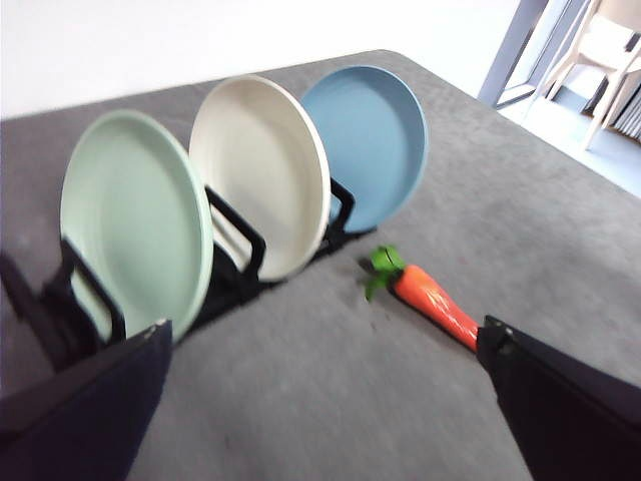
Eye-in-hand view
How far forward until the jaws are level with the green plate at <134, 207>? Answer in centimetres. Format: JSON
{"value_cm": 28.8}

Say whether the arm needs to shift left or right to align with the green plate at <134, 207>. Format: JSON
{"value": "left"}

